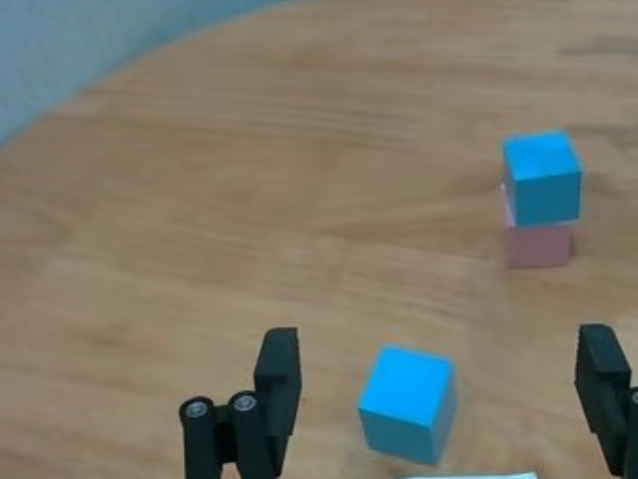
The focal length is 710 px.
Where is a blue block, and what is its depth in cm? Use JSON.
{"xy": [407, 407], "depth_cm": 26.5}
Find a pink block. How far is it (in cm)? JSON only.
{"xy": [543, 244], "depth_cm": 33.8}
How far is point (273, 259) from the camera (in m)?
0.375
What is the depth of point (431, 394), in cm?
26.7
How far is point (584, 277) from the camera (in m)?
0.340
